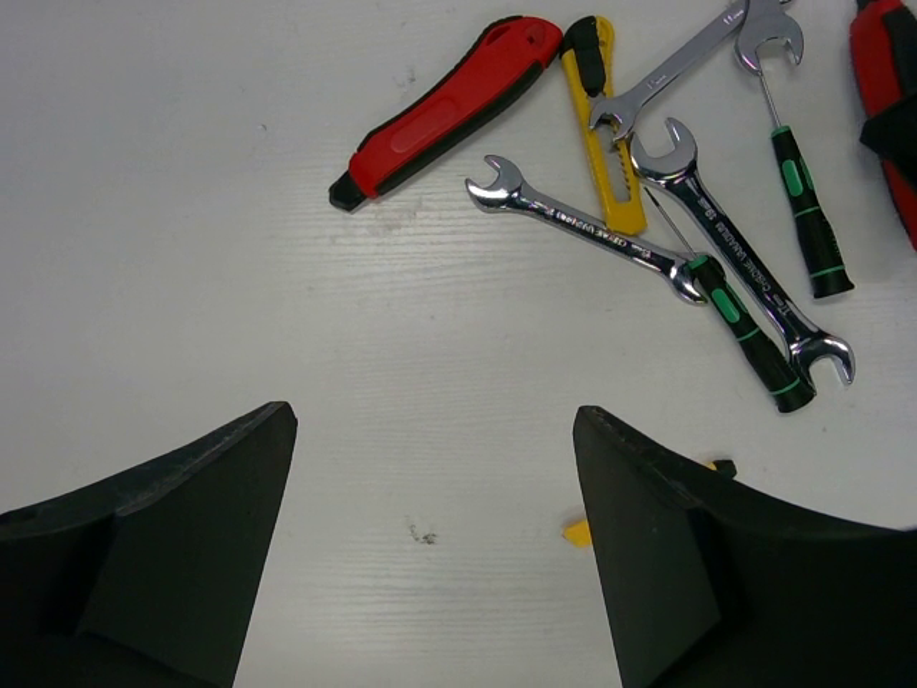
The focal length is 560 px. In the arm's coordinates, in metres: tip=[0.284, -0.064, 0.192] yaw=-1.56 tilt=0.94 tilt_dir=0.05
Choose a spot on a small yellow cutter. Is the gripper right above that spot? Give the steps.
Small yellow cutter: pixel (588, 46)
Going straight down, the gripper lands at: (462, 401)
Gap right in the image ≈ 0.071 m
Gap up in the image ≈ 0.199 m
Image right, in the arm's axes = (cos(yaw), sin(yaw)) = (cos(-1.56), sin(-1.56)) = (0.011, -1.000)
Image up, in the arm's axes = (-sin(yaw), cos(yaw)) = (1.000, 0.011)
Move = gap right × image right + gap up × image up = 0.071 × (0.011, -1.000) + 0.199 × (1.000, 0.011) = (0.200, -0.069) m
Goal = tip + move = (0.284, -0.064) + (0.200, -0.069) = (0.484, -0.133) m
Length of the move = √(0.200² + (-0.069)²) = 0.212 m
Lined up (within 0.02 m)? 0.212 ≥ 0.02, so no
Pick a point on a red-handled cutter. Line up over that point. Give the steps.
Red-handled cutter: pixel (517, 46)
Going straight down, the gripper lands at: (462, 401)
Gap right in the image ≈ 0.031 m
Gap up in the image ≈ 0.197 m
Image right, in the arm's axes = (cos(yaw), sin(yaw)) = (cos(-1.56), sin(-1.56)) = (0.011, -1.000)
Image up, in the arm's axes = (-sin(yaw), cos(yaw)) = (1.000, 0.011)
Move = gap right × image right + gap up × image up = 0.031 × (0.011, -1.000) + 0.197 × (1.000, 0.011) = (0.197, -0.029) m
Goal = tip + move = (0.284, -0.064) + (0.197, -0.029) = (0.481, -0.093) m
Length of the move = √(0.197² + (-0.029)²) = 0.199 m
Lined up before the move (within 0.02 m)? 0.199 ≥ 0.02, so no
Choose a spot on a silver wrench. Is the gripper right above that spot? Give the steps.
Silver wrench: pixel (510, 194)
Going straight down, the gripper lands at: (462, 401)
Gap right in the image ≈ 0.028 m
Gap up in the image ≈ 0.120 m
Image right, in the arm's axes = (cos(yaw), sin(yaw)) = (cos(-1.56), sin(-1.56)) = (0.011, -1.000)
Image up, in the arm's axes = (-sin(yaw), cos(yaw)) = (1.000, 0.011)
Move = gap right × image right + gap up × image up = 0.028 × (0.011, -1.000) + 0.120 × (1.000, 0.011) = (0.120, -0.027) m
Goal = tip + move = (0.284, -0.064) + (0.120, -0.027) = (0.404, -0.091) m
Length of the move = √(0.120² + (-0.027)²) = 0.123 m
Lined up (within 0.02 m)? 0.123 ≥ 0.02, so no
